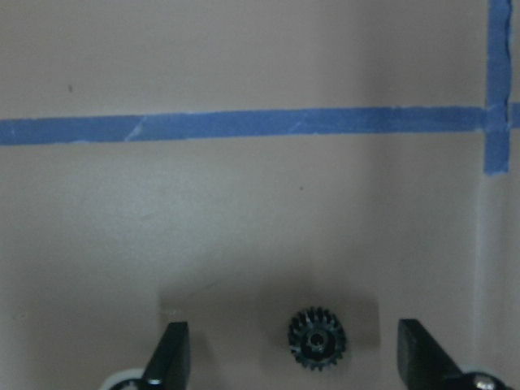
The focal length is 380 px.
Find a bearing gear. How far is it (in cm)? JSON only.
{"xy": [317, 333], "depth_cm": 14.7}
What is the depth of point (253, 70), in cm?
14.4
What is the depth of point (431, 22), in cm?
14.2
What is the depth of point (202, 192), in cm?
14.8
